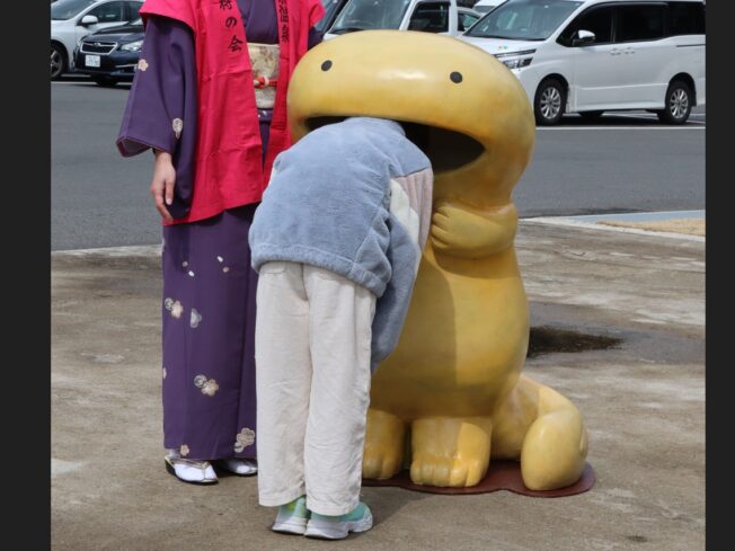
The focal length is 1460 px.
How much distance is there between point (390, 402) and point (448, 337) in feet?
0.95

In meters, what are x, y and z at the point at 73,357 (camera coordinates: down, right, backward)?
(0.33, -1.17, -5.84)

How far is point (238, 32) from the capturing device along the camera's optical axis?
4.33 m

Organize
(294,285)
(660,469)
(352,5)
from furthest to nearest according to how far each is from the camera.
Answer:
(352,5)
(660,469)
(294,285)

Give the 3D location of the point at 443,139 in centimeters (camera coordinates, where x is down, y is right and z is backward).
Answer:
(-42, 23, -445)

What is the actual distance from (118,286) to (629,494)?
3693 mm

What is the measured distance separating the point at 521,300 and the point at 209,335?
0.95 metres

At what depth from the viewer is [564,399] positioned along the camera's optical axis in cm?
450

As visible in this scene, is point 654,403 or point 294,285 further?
point 654,403

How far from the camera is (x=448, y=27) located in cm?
1876

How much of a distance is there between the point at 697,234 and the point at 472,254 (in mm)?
5825

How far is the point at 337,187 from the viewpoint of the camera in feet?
12.2

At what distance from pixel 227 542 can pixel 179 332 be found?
0.82 metres

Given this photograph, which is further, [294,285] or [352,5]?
[352,5]

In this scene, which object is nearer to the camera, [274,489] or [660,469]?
[274,489]

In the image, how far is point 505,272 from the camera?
438cm

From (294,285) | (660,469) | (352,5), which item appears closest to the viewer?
(294,285)

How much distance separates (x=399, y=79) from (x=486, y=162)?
361 millimetres

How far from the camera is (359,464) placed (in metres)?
3.88

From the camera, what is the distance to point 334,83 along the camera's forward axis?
4126mm

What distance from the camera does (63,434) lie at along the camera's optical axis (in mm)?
4810

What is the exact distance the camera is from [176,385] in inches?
176

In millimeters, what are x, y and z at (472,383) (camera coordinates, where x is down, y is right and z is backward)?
(319, 311, -4302)
